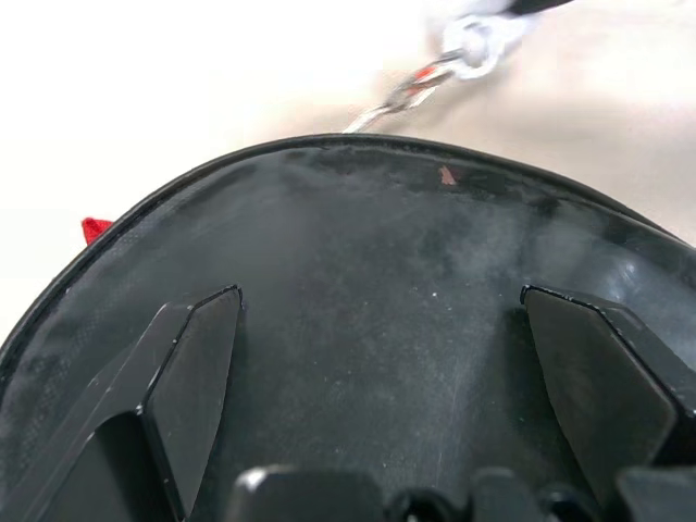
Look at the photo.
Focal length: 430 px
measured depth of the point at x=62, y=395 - 94 millimeters
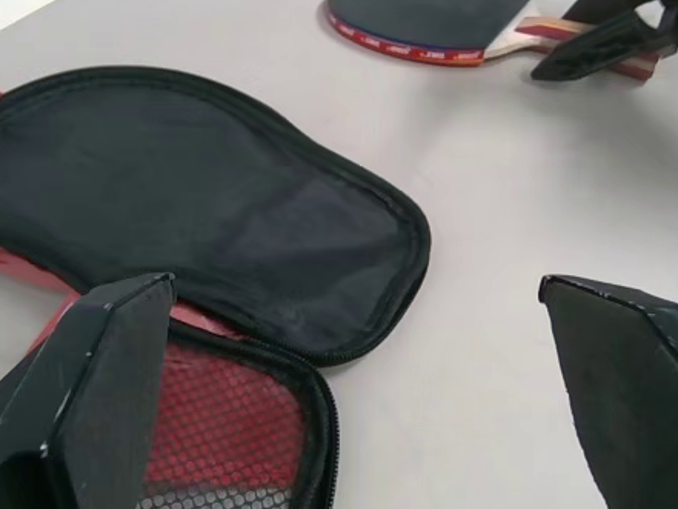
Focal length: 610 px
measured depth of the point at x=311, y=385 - 215 millimeters
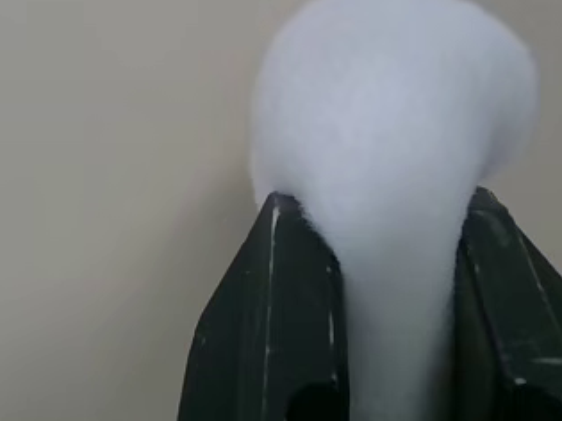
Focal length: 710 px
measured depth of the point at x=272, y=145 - 84 millimeters
